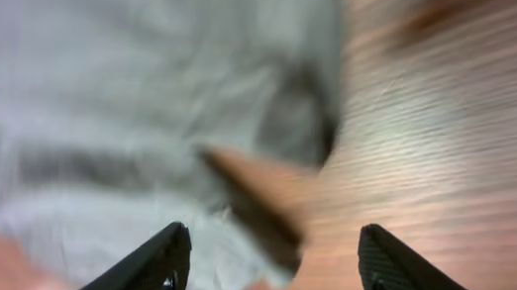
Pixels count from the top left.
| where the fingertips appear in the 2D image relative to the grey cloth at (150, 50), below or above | below |
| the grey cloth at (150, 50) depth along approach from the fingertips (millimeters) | 88 |
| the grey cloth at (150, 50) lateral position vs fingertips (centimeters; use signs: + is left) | 6 |
